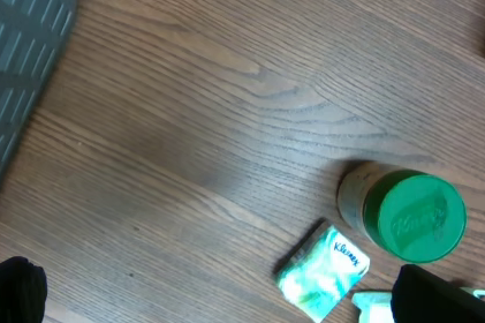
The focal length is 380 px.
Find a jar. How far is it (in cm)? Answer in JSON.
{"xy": [401, 205], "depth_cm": 26.5}
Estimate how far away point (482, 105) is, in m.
0.35
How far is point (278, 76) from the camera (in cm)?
34.0
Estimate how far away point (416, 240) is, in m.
0.27
